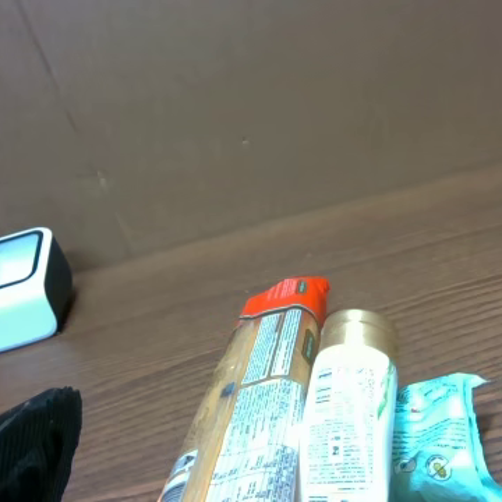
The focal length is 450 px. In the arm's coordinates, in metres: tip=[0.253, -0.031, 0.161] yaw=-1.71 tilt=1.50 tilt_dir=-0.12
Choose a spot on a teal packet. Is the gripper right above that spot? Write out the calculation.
Teal packet: at (442, 439)
Where the gripper would land: below the image
Error right in the image: about 0.047 m
Error up in the image: about 0.093 m
Image right, in the arm's axes = (cos(yaw), sin(yaw)) = (cos(-1.71), sin(-1.71)) = (-0.139, -0.990)
Image up, in the arm's axes = (-sin(yaw), cos(yaw)) = (0.990, -0.139)
Move = error right * image right + error up * image up = 0.047 * (-0.139, -0.990) + 0.093 * (0.990, -0.139) = (0.086, -0.059) m
New position = tip + move = (0.253, -0.031) + (0.086, -0.059) = (0.339, -0.090) m
Distance to move = sqrt(0.086^2 + (-0.059)^2) = 0.104 m
Lined up (within 0.02 m)? 0.104 >= 0.02, so no
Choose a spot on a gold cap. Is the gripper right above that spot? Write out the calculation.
Gold cap: at (360, 331)
Where the gripper would land: below the image
Error right in the image: about 0.016 m
Error up in the image: about 0.141 m
Image right, in the arm's axes = (cos(yaw), sin(yaw)) = (cos(-1.71), sin(-1.71)) = (-0.139, -0.990)
Image up, in the arm's axes = (-sin(yaw), cos(yaw)) = (0.990, -0.139)
Move = error right * image right + error up * image up = 0.016 * (-0.139, -0.990) + 0.141 * (0.990, -0.139) = (0.137, -0.035) m
New position = tip + move = (0.253, -0.031) + (0.137, -0.035) = (0.390, -0.066) m
Distance to move = sqrt(0.137^2 + (-0.035)^2) = 0.141 m
Lined up (within 0.02 m)? 0.141 >= 0.02, so no
